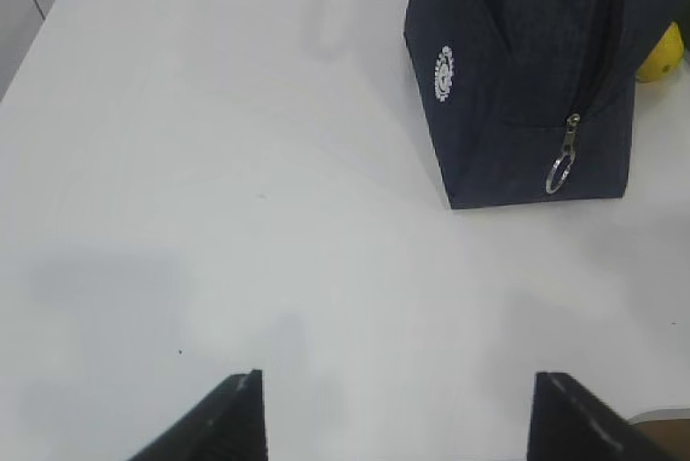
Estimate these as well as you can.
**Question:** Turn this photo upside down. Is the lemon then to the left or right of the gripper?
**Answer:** left

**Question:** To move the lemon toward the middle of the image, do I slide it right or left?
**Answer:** left

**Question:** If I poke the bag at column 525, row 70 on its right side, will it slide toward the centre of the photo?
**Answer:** yes

